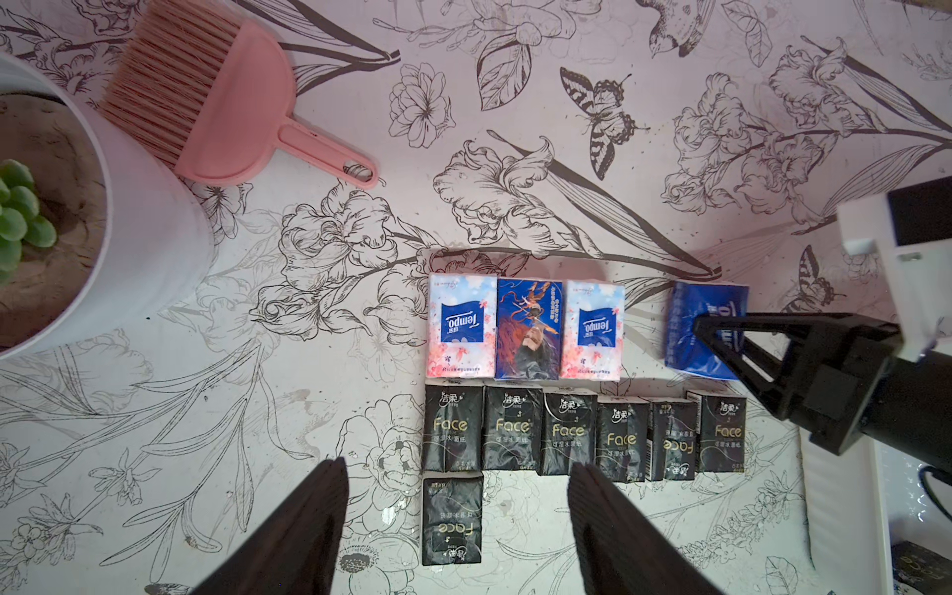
Relative to the gripper, the white plant pot located at (x=128, y=248) is on the left.
Along the camera's viewing axis, the white plant pot located at (x=128, y=248) is 15.6 cm out.
Relative to the gripper's fingertips, the pink brush located at (x=216, y=103) is positioned 18.2 cm to the left, 9.3 cm up and 21.8 cm forward.
The gap between the jaw tips and the blue packet located at (x=686, y=323) is about 25.8 cm.
